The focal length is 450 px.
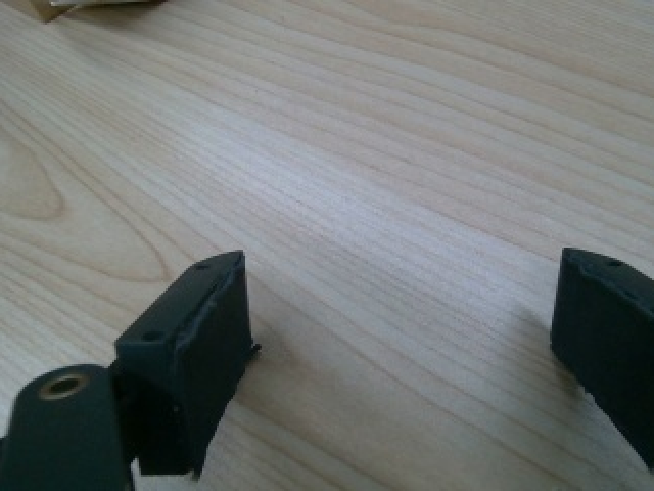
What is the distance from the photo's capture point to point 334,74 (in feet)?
0.491

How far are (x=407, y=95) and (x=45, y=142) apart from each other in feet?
0.372

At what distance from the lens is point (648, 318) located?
5.9cm

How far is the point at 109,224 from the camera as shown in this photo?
0.126 meters

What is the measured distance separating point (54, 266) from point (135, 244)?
0.021 metres

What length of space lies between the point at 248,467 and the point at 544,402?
0.212ft

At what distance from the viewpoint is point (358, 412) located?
0.096 m

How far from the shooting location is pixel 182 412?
6.3 cm

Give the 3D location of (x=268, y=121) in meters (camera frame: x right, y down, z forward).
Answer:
(-0.018, -0.039, 0.141)

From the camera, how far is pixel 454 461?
0.089m

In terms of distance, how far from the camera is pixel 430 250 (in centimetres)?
11.4

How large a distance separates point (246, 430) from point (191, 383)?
1.46 inches

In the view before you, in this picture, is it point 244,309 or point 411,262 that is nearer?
point 244,309

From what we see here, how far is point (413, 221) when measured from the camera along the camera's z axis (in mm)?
119

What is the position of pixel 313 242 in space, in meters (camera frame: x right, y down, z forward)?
(-0.003, -0.001, 0.118)

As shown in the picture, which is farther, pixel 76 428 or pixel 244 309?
pixel 244 309

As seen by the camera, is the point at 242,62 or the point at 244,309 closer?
the point at 244,309

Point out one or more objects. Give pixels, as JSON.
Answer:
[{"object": "box", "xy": [45, 9]}]
